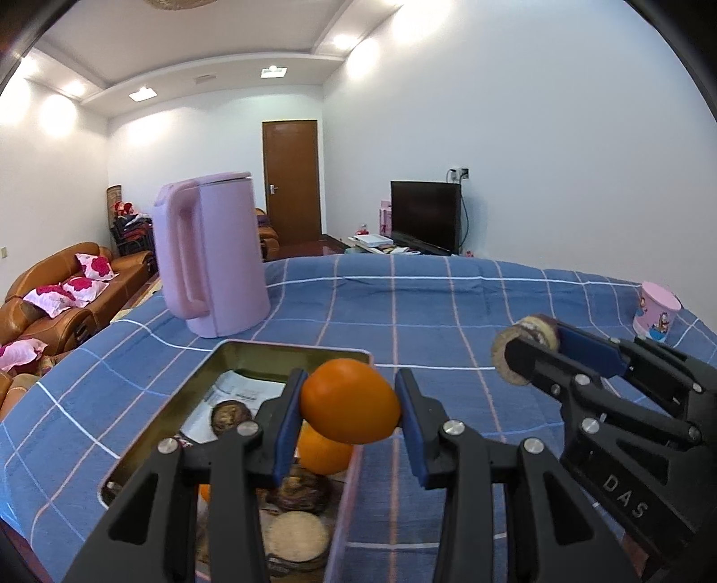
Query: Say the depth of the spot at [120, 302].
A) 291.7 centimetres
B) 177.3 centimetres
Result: B)
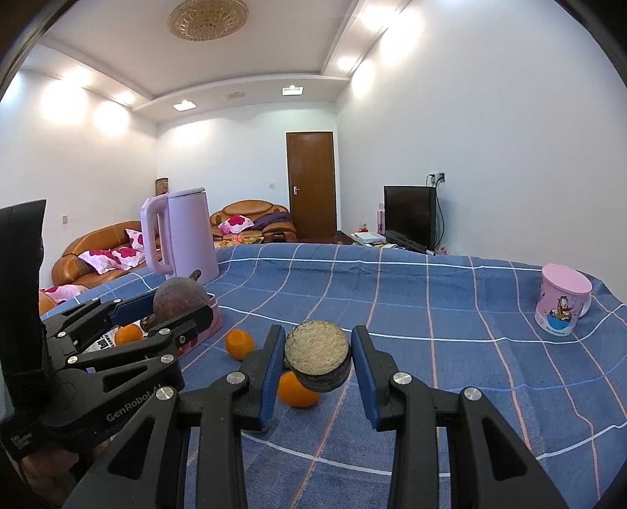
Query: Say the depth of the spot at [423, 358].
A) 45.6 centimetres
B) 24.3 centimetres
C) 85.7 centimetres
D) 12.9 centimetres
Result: B)
